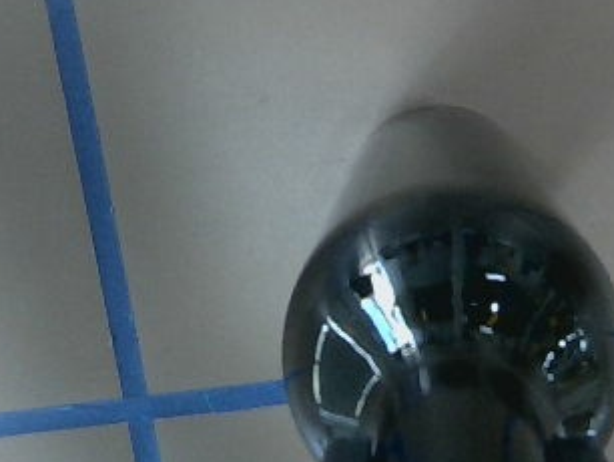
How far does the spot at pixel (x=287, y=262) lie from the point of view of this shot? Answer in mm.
The spot at pixel (x=287, y=262) sits about 352 millimeters away.

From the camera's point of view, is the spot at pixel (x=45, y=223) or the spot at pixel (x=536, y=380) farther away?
That's the spot at pixel (x=45, y=223).

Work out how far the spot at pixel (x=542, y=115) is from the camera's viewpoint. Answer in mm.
324 millimeters, roughly.

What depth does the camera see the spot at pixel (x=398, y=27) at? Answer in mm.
322 millimeters, roughly.

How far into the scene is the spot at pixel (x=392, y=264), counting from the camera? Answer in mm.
I'd estimate 186 millimeters.

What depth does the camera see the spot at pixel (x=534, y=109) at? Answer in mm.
324 millimeters.

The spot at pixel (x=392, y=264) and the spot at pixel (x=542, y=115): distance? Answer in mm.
Around 161 millimeters.

